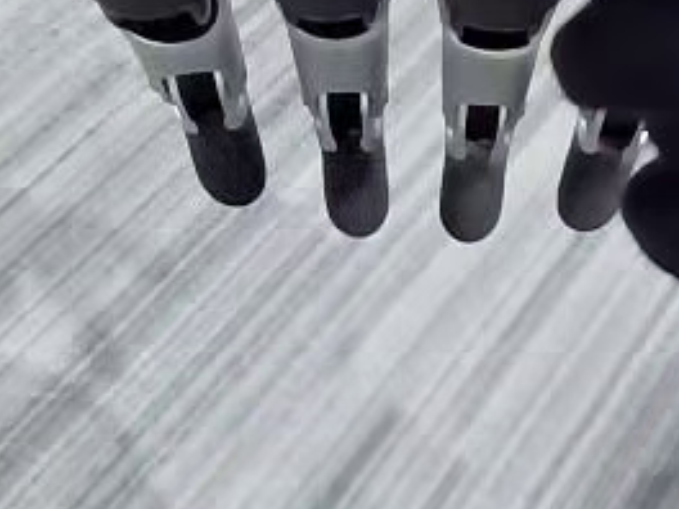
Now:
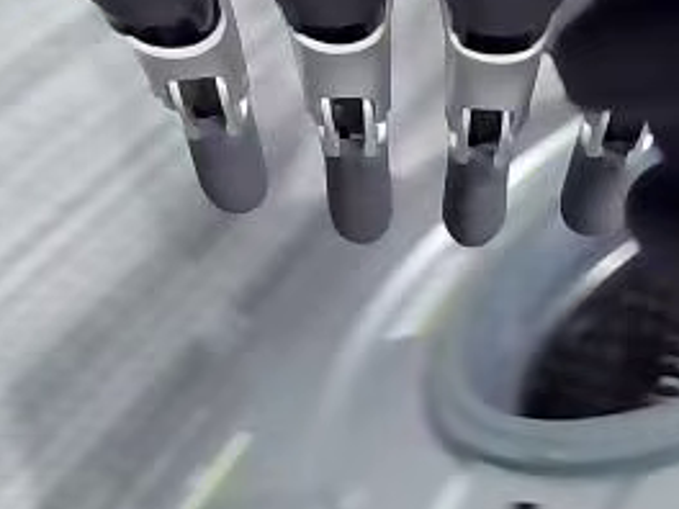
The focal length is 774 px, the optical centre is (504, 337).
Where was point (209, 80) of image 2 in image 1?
on the gripper
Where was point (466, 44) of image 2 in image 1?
on the gripper
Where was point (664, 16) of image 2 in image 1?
on the gripper
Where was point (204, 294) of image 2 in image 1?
out of view
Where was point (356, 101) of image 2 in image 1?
on the gripper
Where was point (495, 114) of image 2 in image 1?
on the gripper
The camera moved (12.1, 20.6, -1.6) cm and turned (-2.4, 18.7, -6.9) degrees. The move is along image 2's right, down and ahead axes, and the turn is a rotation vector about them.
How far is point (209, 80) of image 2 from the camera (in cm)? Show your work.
In image 1: it moves with the camera, so can't triangulate
Estimated depth ≈ 13.8 cm
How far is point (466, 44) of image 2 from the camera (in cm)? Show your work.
In image 1: it moves with the camera, so can't triangulate
Estimated depth ≈ 12.9 cm
